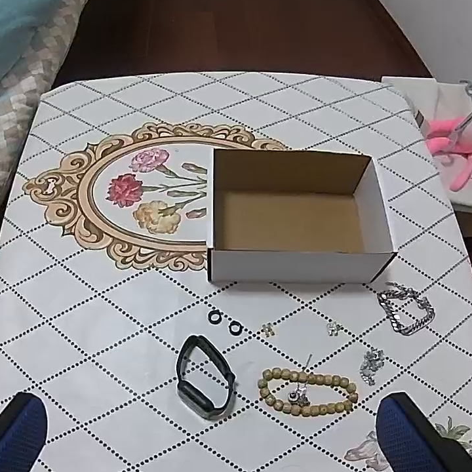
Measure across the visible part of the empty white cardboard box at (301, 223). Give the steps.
Physical size ≈ 14.2 cm
Opposite edges: (301, 151), (301, 284)
Size in the image = 284 − 151 = 133 px
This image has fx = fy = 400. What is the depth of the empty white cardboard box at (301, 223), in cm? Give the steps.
Depth = focal length × physical size / size in the image = 400 × 14.2 / 133 = 42.7 cm
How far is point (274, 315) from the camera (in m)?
0.398
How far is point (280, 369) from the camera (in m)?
0.369
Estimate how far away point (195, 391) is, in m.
0.353
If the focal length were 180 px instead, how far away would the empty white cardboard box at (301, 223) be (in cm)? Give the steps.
Depth = focal length × physical size / size in the image = 180 × 14.2 / 133 = 19.2 cm
